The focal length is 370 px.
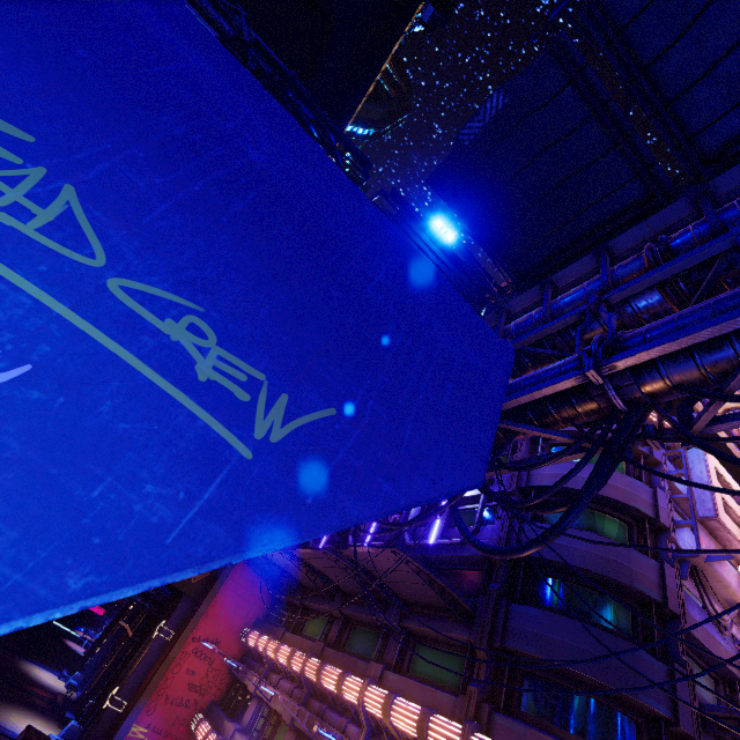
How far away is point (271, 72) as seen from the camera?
1348 cm

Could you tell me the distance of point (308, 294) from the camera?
4.19 metres

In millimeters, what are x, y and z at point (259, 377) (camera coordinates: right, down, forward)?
(-1036, 70, 3471)

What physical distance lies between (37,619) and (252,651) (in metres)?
27.9

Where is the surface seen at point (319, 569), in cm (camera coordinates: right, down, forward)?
(-263, 1041, 1931)

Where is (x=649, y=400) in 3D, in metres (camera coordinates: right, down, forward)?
(4.97, 0.55, 6.59)

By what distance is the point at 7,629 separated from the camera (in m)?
2.05

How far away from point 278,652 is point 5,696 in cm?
1998

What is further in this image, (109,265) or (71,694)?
(71,694)

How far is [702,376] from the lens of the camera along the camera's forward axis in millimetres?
5941

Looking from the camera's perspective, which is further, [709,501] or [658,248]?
[709,501]

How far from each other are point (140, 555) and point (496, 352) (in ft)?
17.2

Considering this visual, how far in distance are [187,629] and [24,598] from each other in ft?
91.4

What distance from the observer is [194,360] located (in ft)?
10.5

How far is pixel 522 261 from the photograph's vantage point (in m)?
10.8

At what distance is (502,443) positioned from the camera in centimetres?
916

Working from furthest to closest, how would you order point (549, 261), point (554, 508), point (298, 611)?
point (298, 611) → point (549, 261) → point (554, 508)

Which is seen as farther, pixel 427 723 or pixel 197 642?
pixel 197 642

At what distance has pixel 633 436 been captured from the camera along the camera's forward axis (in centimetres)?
662

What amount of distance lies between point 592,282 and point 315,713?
20340 mm

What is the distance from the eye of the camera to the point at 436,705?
12195mm

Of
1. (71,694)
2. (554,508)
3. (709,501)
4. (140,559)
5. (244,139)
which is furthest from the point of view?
(71,694)

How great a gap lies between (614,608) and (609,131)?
1402 centimetres
